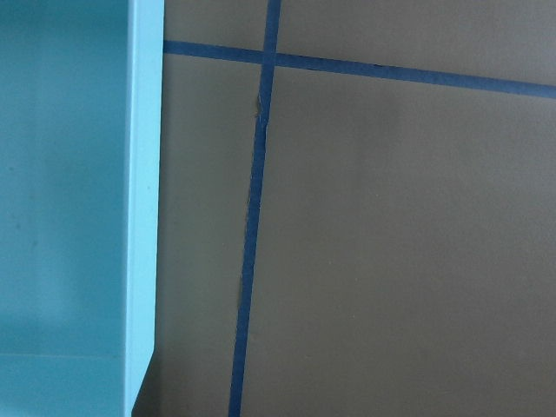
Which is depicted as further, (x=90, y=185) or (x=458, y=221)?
(x=458, y=221)

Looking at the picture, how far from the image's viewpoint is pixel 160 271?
336mm

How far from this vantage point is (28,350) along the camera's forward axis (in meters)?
0.332

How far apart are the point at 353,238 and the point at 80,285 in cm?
23.0

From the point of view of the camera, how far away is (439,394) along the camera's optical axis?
36.1cm

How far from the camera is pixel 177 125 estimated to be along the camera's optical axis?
326 mm

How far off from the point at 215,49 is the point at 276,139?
0.087 metres

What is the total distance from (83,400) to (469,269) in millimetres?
327

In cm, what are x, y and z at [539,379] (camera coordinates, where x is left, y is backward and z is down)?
(-23.8, -36.6, 15.8)

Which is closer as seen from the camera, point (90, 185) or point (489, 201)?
point (90, 185)

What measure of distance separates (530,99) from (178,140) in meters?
0.299

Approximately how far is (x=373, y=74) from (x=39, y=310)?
0.336 metres

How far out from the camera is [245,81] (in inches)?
12.84

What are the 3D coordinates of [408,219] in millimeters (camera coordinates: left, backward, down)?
(-111, -345, 10)

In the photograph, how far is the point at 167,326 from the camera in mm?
341

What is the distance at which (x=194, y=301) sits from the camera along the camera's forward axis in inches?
13.40

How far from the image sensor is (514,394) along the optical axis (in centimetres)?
36.6

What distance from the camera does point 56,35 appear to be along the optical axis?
311mm

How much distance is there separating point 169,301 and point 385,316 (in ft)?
0.611

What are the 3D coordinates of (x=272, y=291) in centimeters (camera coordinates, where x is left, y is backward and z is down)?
(0.6, -34.4, 7.2)
